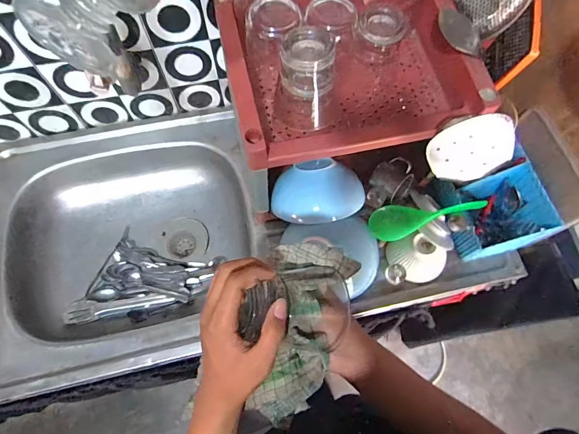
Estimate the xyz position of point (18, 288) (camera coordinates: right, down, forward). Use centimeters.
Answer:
(-53.5, 14.2, 70.8)

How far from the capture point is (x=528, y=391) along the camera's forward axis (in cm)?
141.9

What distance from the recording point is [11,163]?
0.748m

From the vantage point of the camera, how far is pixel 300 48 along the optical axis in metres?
0.426

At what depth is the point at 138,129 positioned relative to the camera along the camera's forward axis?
81.9 cm

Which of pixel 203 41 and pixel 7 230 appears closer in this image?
pixel 203 41

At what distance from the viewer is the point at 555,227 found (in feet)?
1.830

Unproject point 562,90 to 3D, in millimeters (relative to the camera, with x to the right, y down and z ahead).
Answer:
(406, -188, 532)

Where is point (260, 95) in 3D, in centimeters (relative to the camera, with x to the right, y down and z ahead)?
(-4.5, -18.9, 55.7)

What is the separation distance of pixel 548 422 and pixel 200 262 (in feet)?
4.889

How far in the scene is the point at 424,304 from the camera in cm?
71.0

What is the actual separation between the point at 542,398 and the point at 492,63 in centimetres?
143.6

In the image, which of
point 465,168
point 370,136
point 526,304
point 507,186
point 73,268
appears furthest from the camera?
point 73,268

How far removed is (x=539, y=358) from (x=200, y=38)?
6.045ft

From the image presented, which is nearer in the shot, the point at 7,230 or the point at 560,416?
the point at 7,230

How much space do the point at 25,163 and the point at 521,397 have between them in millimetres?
1813

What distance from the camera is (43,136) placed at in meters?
0.779

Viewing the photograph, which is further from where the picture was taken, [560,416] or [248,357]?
[560,416]

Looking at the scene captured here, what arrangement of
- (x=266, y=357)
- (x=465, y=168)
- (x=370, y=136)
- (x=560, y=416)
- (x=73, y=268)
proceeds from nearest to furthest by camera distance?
1. (x=266, y=357)
2. (x=465, y=168)
3. (x=370, y=136)
4. (x=73, y=268)
5. (x=560, y=416)

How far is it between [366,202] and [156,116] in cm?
49.8

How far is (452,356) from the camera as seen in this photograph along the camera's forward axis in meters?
1.435

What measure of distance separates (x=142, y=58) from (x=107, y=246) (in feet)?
1.407

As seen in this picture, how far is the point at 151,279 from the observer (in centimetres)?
78.7
